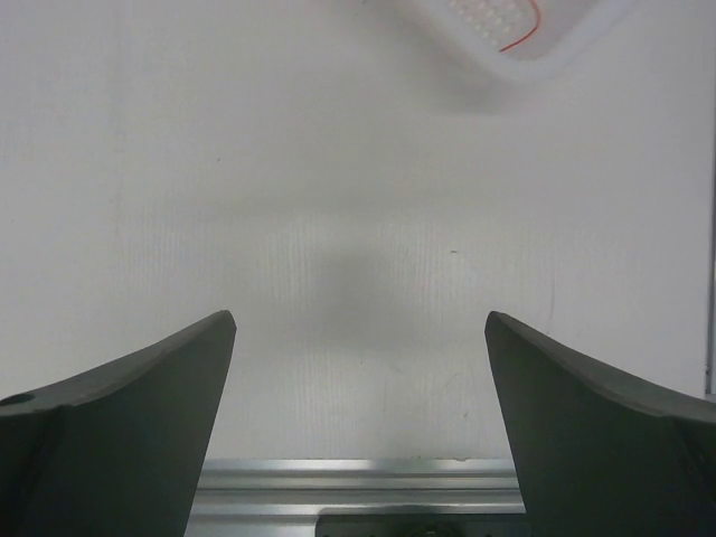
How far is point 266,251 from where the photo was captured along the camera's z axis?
381 millimetres

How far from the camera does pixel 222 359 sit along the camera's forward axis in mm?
140

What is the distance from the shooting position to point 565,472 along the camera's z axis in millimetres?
92

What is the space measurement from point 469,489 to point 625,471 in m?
0.363

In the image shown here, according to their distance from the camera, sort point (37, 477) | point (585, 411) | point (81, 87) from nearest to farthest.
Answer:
point (37, 477), point (585, 411), point (81, 87)

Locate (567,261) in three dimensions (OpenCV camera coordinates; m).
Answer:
(0.186, -0.007, 0.390)

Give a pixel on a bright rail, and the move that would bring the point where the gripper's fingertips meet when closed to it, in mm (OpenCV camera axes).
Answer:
(358, 481), offset (1, 174, 241)

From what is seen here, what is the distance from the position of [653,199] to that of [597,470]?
40.1cm

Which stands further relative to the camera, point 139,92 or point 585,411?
point 139,92

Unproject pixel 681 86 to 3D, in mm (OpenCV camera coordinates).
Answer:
(299, -168, 403)

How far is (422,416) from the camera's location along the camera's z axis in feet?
1.275

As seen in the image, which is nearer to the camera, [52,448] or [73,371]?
[52,448]

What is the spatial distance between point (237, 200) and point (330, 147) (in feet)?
0.306

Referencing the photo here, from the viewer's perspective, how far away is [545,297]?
15.31 inches

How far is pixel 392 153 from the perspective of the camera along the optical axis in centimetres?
38.5

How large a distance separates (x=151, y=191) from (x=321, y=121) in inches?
6.30

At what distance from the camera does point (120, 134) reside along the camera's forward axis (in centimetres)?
37.8

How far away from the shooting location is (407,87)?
0.387 meters
